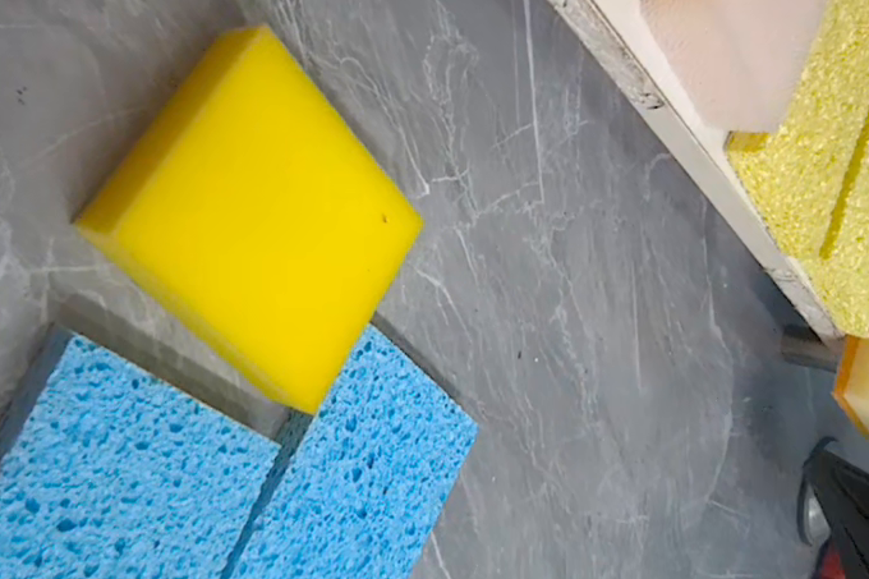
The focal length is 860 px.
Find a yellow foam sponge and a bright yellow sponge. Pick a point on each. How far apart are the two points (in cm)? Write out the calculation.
Yellow foam sponge: at (254, 216), depth ≈ 24.0 cm
Bright yellow sponge: at (859, 254), depth ≈ 40.8 cm
Gap across the image ≈ 25.7 cm
Depth gap = 40.8 - 24.0 = 16.8 cm
Straight-line distance = √(gap across the image² + depth gap²) = √(25.7² + 16.8²) = 30.7 cm
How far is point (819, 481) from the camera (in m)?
0.466
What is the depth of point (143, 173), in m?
0.221
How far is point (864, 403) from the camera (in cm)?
44.4
